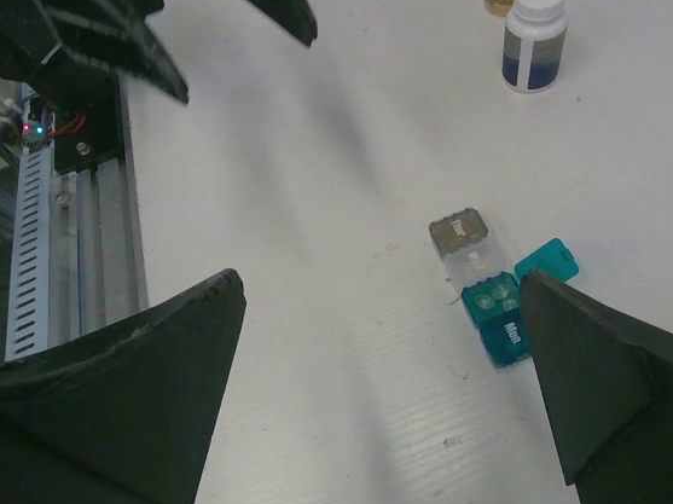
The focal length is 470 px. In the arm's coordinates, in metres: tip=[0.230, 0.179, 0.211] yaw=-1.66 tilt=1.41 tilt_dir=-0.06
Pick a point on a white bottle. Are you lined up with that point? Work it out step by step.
White bottle: at (537, 19)
Going straight down, the gripper lands at: (434, 393)
Offset right in the image ≈ 0.099 m
Offset up in the image ≈ 0.265 m
Image right, in the arm's axes = (cos(yaw), sin(yaw)) = (cos(-1.66), sin(-1.66)) = (-0.089, -0.996)
Image up, in the arm's axes = (-sin(yaw), cos(yaw)) = (0.996, -0.089)
Move = offset right × image right + offset up × image up = 0.099 × (-0.089, -0.996) + 0.265 × (0.996, -0.089) = (0.255, -0.122) m
Goal = tip + move = (0.230, 0.179) + (0.255, -0.122) = (0.485, 0.057) m
Distance to move = √(0.255² + (-0.122)²) = 0.283 m
Lined up (within 0.02 m)? 0.283 ≥ 0.02, so no
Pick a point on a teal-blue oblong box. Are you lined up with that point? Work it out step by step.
Teal-blue oblong box: at (552, 259)
Going straight down, the gripper lands at: (434, 393)
Offset right in the image ≈ 0.085 m
Offset up in the image ≈ 0.076 m
Image right, in the arm's axes = (cos(yaw), sin(yaw)) = (cos(-1.66), sin(-1.66)) = (-0.089, -0.996)
Image up, in the arm's axes = (-sin(yaw), cos(yaw)) = (0.996, -0.089)
Move = offset right × image right + offset up × image up = 0.085 × (-0.089, -0.996) + 0.076 × (0.996, -0.089) = (0.068, -0.091) m
Goal = tip + move = (0.230, 0.179) + (0.068, -0.091) = (0.298, 0.088) m
Distance to move = √(0.068² + (-0.091)²) = 0.114 m
Lined up (within 0.02 m)? 0.114 ≥ 0.02, so no
